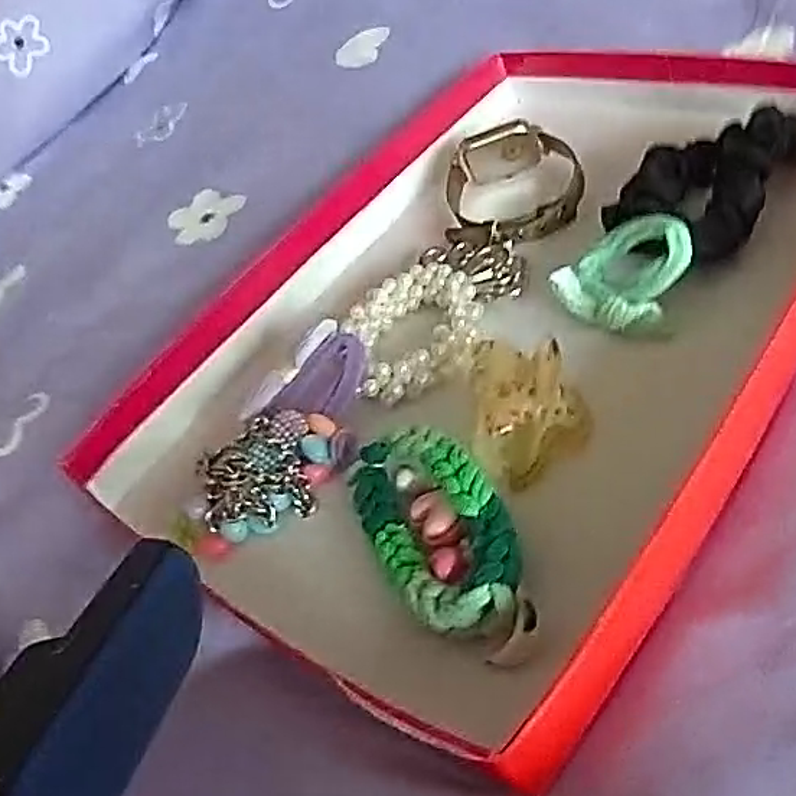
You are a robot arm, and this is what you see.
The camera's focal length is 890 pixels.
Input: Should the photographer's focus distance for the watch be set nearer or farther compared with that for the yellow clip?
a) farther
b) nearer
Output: a
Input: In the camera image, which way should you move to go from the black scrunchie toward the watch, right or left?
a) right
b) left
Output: b
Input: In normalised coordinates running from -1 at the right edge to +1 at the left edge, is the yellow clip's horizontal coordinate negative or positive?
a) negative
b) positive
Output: a
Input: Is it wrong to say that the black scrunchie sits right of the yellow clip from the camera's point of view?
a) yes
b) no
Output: b
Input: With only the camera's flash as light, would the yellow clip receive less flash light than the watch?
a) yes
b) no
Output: b
